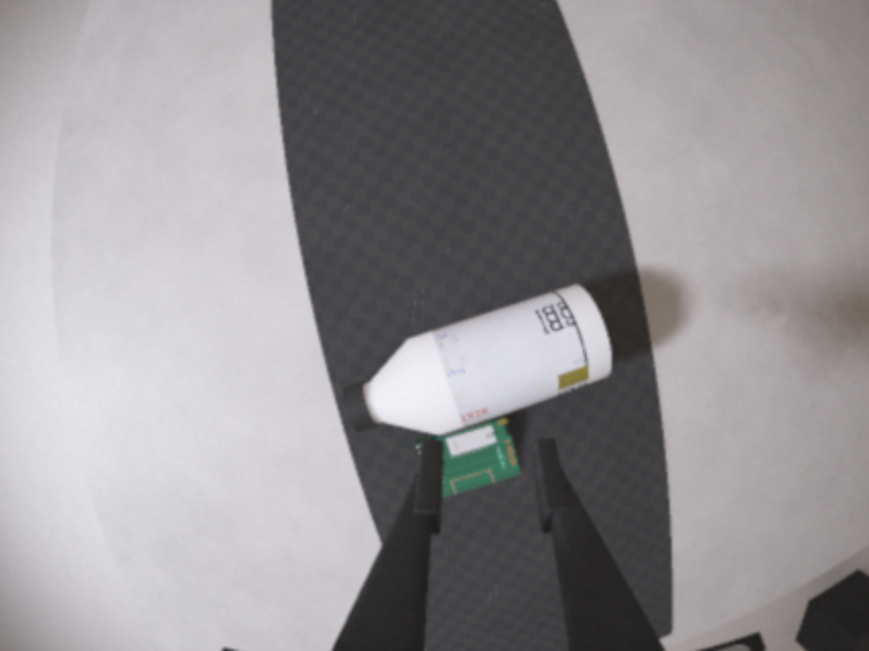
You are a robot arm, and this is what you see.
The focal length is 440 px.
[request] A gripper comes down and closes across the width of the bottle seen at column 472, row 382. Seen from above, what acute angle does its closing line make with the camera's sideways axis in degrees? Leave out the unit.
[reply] 68
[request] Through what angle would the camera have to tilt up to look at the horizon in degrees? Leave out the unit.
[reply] 87
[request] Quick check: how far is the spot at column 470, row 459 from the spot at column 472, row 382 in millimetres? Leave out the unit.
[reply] 87
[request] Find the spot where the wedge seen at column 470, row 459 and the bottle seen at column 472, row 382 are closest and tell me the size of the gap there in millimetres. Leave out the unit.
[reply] 13
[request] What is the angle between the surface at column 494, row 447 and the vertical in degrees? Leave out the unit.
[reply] 75
